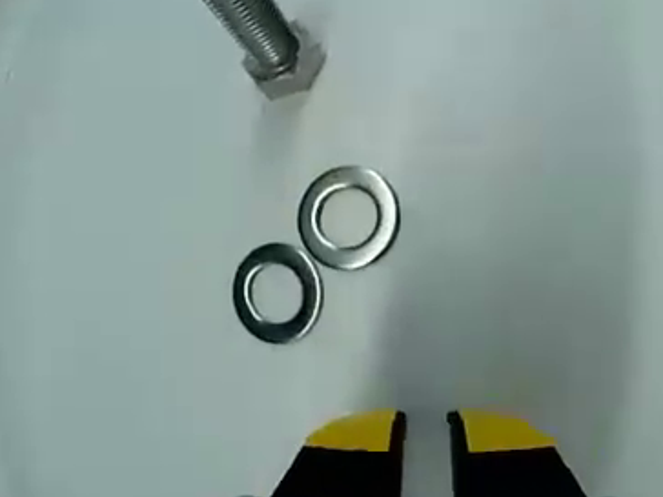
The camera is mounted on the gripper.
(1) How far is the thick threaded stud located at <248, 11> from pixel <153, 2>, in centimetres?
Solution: 14.9 cm.
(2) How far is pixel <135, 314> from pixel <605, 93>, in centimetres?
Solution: 23.0 cm.
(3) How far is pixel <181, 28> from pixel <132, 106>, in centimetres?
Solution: 5.1 cm.
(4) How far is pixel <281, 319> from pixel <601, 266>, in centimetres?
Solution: 12.2 cm.
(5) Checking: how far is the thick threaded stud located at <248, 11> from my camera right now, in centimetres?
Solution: 11.2 cm.
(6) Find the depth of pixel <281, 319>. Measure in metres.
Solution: 0.146 m.
